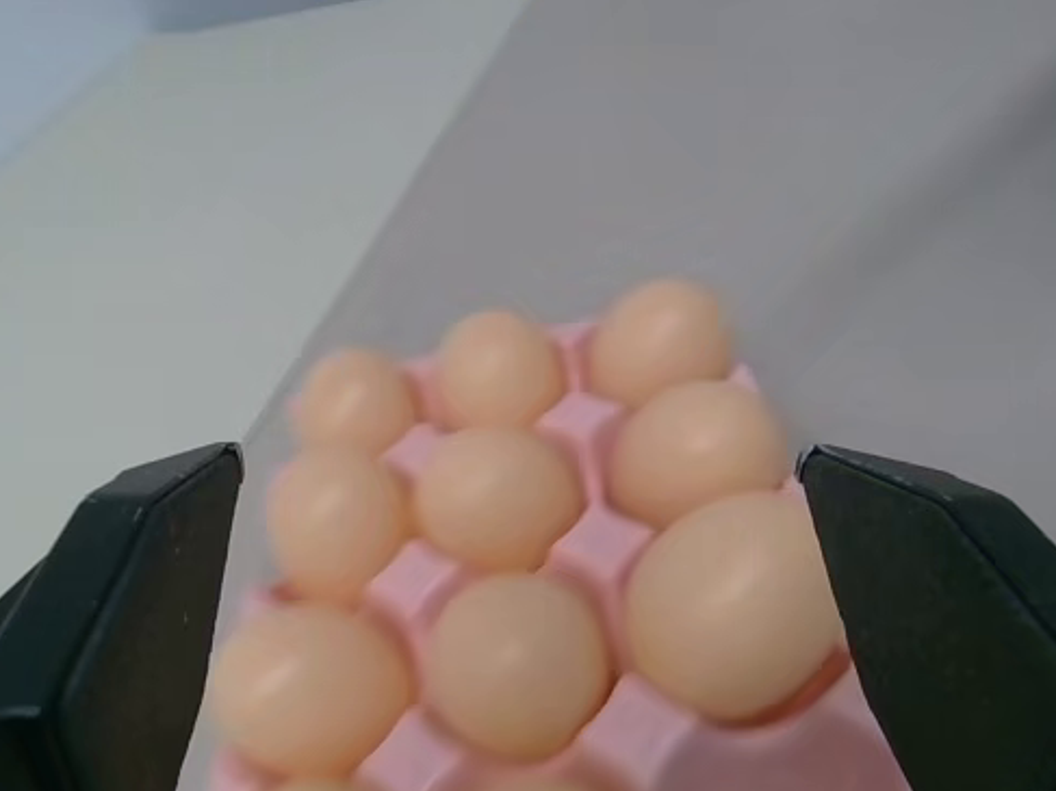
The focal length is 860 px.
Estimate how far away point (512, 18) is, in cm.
54.5
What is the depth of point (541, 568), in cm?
19.7
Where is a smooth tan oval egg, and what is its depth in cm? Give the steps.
Pixel: (731, 605)
Edge pixels: (699, 510), (757, 712)
Size in the image = √((757 - 699)² + (712 - 510)²) = 210 px
Real size ≈ 3.9 cm
Distance from the camera = focal length · real size / size in the image = 860 · 3.9 / 210 = 16.0 cm
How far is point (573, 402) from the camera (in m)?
0.23
